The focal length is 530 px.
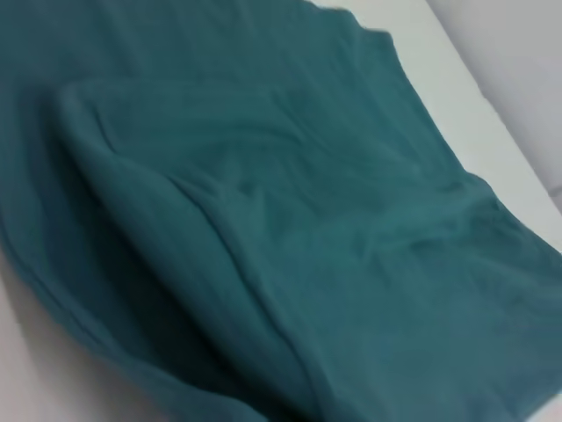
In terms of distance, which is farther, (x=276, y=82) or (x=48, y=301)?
(x=276, y=82)

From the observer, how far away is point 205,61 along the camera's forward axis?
0.365 m

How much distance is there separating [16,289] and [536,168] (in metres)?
0.880

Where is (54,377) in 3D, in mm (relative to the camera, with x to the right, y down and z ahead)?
(-78, 58, 191)

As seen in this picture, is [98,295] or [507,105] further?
[507,105]

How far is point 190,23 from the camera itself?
376 mm

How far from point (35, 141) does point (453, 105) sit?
2.056 ft

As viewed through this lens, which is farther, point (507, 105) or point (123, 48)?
point (507, 105)

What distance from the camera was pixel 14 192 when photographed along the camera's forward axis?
21.8cm

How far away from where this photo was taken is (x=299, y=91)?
434 mm

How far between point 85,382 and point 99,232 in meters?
0.068

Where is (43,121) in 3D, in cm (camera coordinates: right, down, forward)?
(-10.6, -4.3, 24.7)

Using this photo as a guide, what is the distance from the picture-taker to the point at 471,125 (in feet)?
2.446

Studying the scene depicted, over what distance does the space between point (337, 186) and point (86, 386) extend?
0.243 metres

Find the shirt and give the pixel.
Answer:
(290, 263)

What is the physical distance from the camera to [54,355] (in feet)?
0.640

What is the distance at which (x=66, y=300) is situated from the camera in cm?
20.8

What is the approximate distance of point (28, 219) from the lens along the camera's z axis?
0.712 ft
